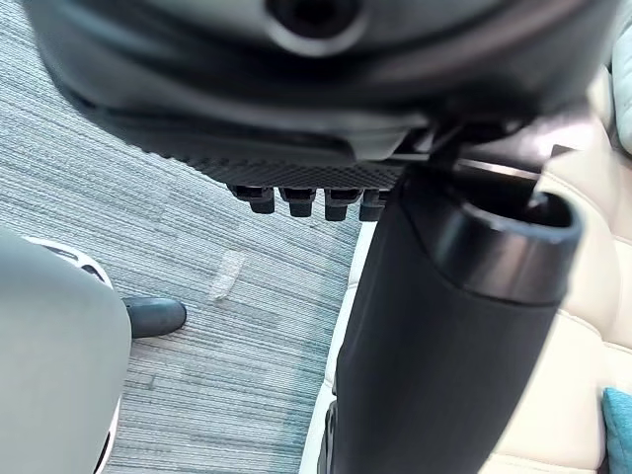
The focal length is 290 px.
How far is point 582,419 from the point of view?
0.382 metres

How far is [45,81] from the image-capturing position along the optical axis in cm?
51.1

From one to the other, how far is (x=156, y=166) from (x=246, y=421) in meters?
0.537

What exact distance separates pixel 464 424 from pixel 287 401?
0.657m

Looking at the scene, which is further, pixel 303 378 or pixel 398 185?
pixel 303 378

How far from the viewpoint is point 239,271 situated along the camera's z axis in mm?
619

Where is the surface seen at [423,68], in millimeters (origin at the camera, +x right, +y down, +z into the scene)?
(14, -28, 45)

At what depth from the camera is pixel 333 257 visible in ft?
2.337

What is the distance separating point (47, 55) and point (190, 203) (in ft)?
1.954

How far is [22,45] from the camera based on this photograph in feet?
1.648

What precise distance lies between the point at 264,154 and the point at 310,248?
0.631 metres

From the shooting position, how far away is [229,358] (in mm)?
598

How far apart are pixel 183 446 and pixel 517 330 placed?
2.238 ft

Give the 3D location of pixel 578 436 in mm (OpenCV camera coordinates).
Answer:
(323, 239, 375)

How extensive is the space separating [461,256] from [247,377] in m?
0.644

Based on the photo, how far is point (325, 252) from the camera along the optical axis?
70.6 centimetres

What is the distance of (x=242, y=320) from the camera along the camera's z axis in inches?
24.16

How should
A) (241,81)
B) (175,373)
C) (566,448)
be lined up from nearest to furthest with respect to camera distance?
(241,81) < (566,448) < (175,373)

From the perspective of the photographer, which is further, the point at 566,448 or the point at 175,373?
the point at 175,373

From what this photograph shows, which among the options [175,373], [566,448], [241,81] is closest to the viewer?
[241,81]

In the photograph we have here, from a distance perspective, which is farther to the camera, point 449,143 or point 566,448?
point 566,448

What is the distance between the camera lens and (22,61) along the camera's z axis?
500mm

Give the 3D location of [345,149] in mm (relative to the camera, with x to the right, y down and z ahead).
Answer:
(3, -20, 58)
